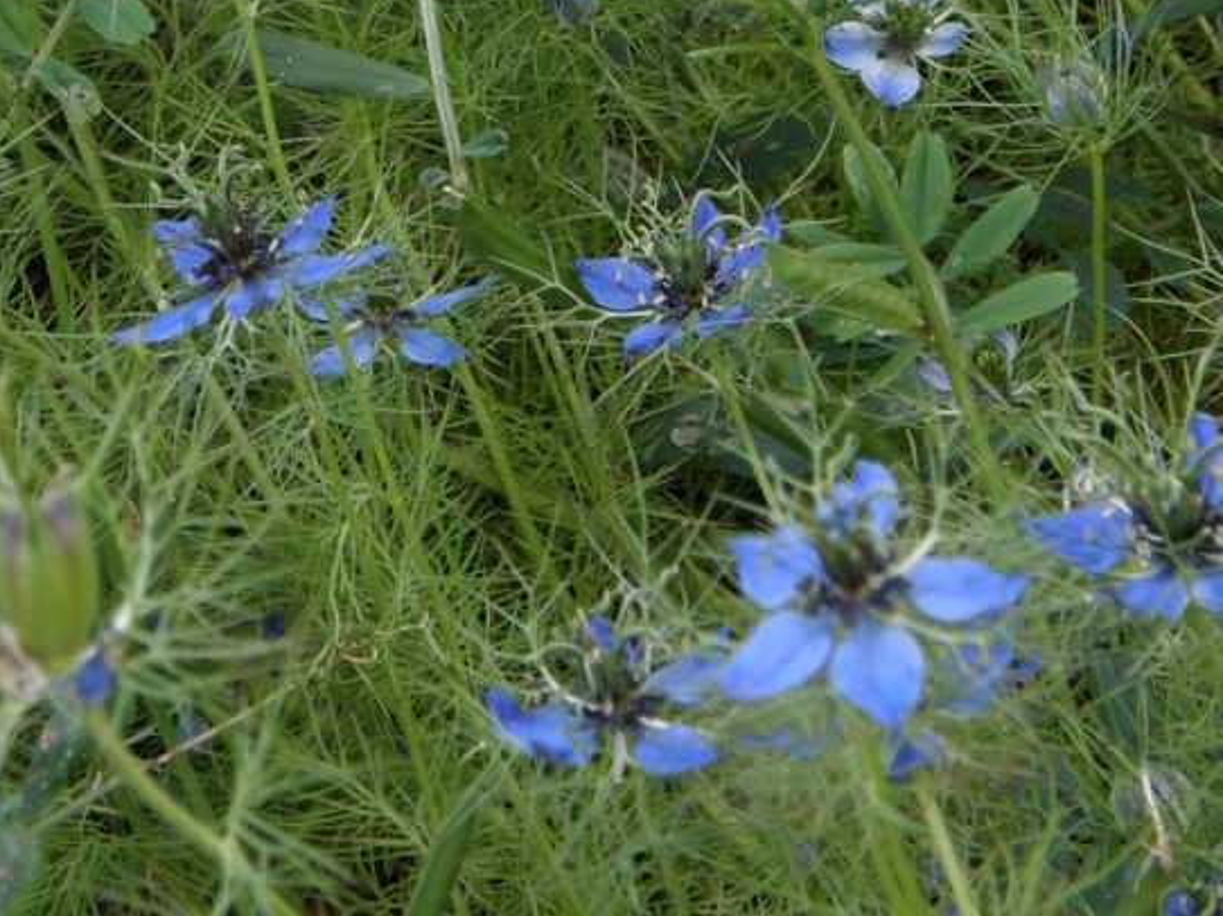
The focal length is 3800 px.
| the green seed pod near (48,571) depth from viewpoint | 40 centimetres. |
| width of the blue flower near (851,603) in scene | 4 centimetres. |
